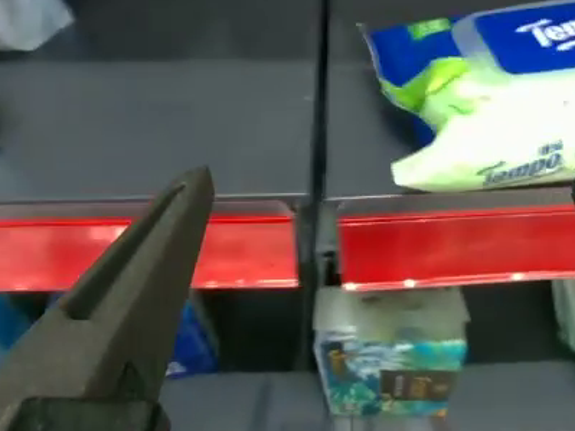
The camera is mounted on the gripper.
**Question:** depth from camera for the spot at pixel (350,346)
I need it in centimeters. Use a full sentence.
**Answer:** From where the picture was taken, the spot at pixel (350,346) is about 43 cm away.

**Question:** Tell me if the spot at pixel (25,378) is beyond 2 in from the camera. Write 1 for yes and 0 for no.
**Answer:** 1

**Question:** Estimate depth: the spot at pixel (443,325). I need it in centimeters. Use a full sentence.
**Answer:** Relative to the camera, the spot at pixel (443,325) sits at a depth of 42 cm.

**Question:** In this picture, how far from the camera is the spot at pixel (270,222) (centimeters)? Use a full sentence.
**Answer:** The z-distance from the camera to the spot at pixel (270,222) is 24 cm.

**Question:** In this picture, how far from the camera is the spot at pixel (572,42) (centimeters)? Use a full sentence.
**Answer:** The spot at pixel (572,42) lies at roughly 21 cm from the camera.

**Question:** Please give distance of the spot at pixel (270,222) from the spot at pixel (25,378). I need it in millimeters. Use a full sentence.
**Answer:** The Euclidean distance from the spot at pixel (270,222) to the spot at pixel (25,378) measures 175 mm.

